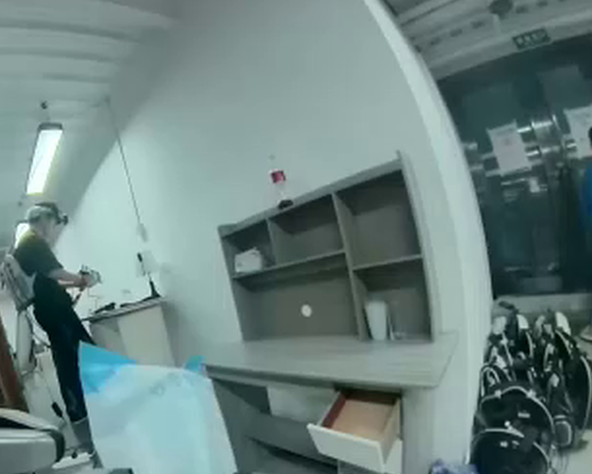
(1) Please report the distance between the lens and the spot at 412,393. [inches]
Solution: 29.6
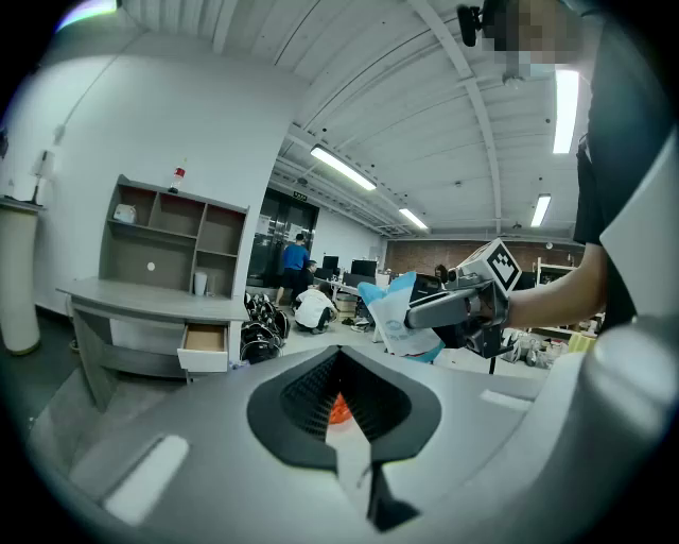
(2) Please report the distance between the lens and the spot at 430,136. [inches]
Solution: 63.1
